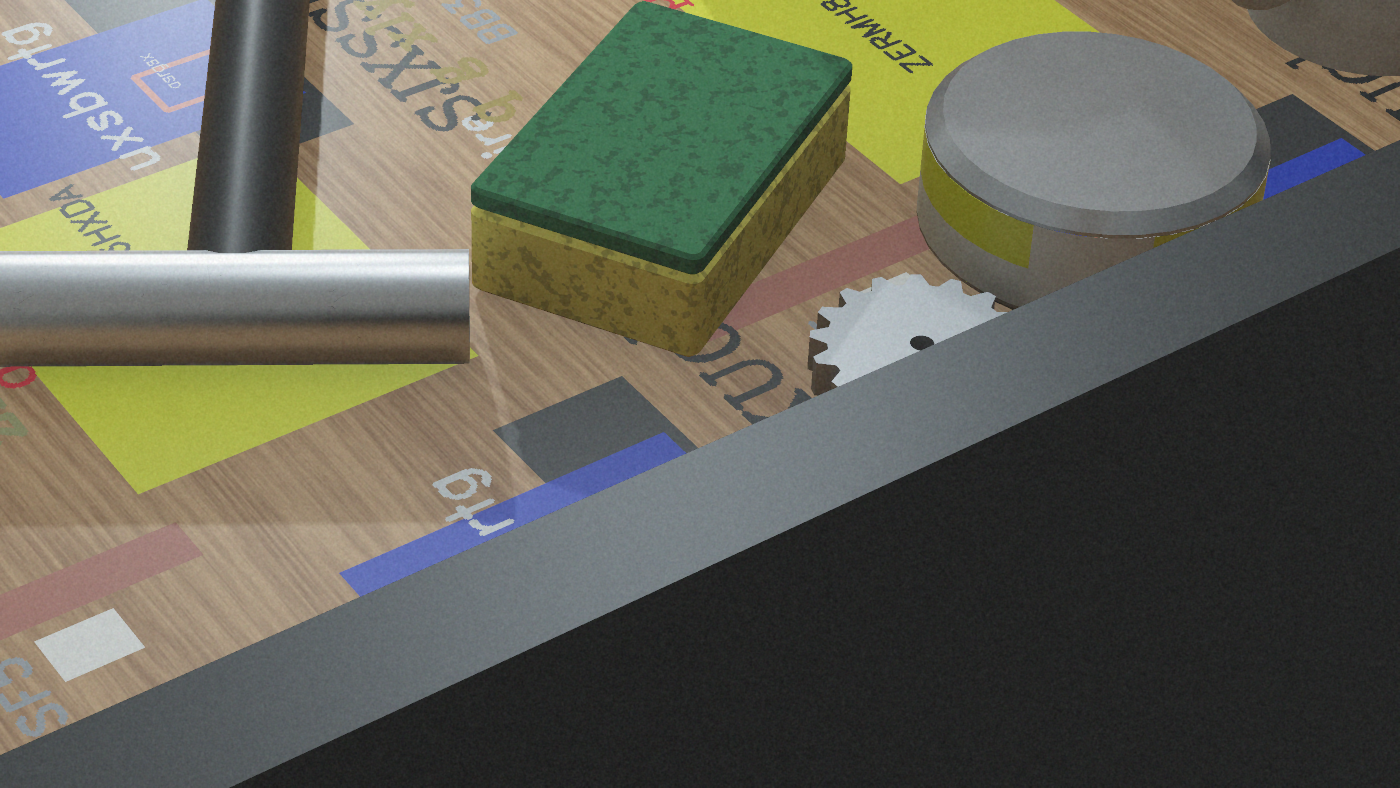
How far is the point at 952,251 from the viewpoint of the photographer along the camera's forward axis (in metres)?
0.778

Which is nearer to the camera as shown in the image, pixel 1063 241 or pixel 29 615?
pixel 29 615

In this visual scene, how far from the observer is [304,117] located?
0.830 metres

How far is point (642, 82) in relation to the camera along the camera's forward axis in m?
0.792

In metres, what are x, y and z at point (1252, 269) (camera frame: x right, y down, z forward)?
(0.082, -0.018, 0.470)

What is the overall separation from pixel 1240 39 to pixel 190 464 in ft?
1.066

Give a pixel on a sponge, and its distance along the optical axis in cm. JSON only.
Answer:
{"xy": [660, 177], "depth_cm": 76.1}

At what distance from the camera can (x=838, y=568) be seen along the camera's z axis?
0.434m

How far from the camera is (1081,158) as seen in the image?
0.768 meters

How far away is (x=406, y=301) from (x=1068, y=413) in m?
0.314

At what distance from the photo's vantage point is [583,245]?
0.751 m

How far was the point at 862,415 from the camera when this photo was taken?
0.441 m

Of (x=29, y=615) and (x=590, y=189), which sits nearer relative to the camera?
(x=29, y=615)

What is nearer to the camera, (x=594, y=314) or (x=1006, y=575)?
(x=1006, y=575)

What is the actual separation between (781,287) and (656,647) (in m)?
0.368

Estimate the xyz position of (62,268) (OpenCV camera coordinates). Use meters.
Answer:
(-0.147, -0.029, 0.734)

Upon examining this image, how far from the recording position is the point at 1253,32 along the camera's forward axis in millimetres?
877

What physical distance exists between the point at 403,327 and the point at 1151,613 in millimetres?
286
